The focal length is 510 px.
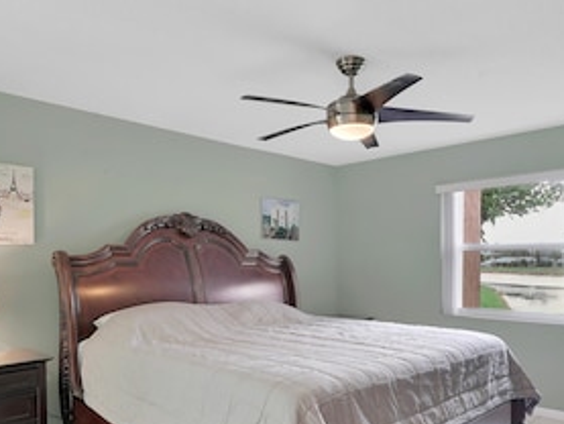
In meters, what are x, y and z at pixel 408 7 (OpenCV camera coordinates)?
(0.56, -0.88, 2.28)

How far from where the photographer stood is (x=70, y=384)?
11.2 ft

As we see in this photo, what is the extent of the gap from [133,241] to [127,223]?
18 cm

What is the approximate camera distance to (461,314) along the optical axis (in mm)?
4571

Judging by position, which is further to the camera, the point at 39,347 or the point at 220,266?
the point at 220,266

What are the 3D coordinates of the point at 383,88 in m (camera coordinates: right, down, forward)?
(0.50, -0.58, 2.49)

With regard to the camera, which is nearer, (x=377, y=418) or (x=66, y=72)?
(x=377, y=418)

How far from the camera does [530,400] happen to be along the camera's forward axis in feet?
10.5

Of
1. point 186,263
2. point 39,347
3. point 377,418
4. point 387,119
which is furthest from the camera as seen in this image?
point 186,263

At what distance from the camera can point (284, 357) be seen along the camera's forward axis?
263 cm

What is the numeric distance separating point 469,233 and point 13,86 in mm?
3873

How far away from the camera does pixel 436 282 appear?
477 cm

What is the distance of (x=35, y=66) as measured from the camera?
311 centimetres

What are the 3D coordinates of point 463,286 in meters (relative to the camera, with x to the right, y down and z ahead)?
(1.75, 0.73, 4.70)

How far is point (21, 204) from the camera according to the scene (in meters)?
3.56

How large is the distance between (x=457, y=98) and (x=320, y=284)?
2.74 metres

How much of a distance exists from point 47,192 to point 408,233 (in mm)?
3234

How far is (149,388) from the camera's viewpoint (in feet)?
8.62

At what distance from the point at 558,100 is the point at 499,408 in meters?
2.12

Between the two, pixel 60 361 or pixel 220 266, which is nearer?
pixel 60 361

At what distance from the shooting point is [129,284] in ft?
12.5

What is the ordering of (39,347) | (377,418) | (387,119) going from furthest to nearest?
1. (39,347)
2. (387,119)
3. (377,418)

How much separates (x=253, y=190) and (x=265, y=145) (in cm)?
44
